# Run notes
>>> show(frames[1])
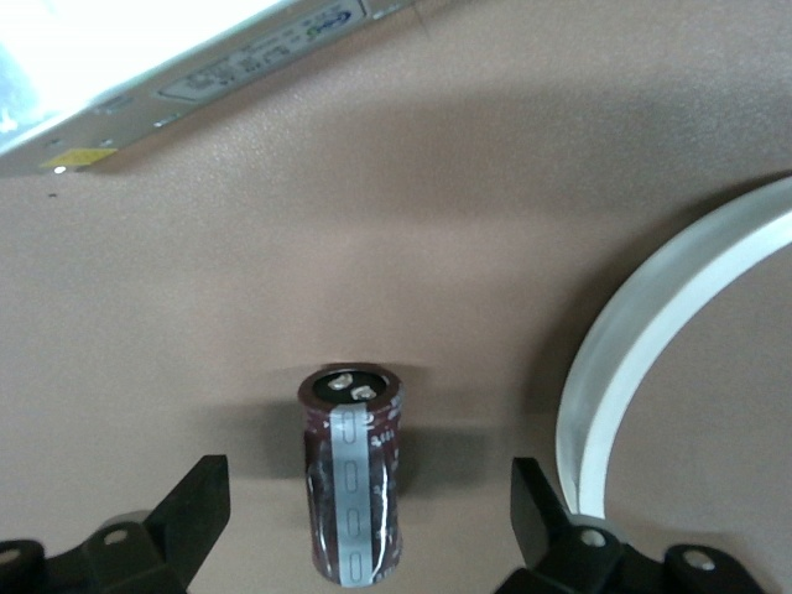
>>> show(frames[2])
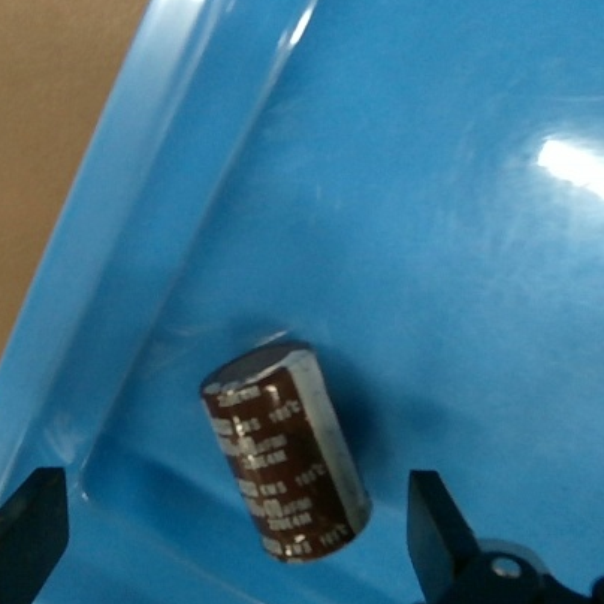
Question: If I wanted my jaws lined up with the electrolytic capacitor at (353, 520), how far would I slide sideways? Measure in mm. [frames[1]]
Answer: 3 millimetres left

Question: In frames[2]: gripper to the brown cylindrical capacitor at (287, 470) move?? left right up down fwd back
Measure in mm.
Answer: 14 millimetres right, 23 millimetres up, 32 millimetres back

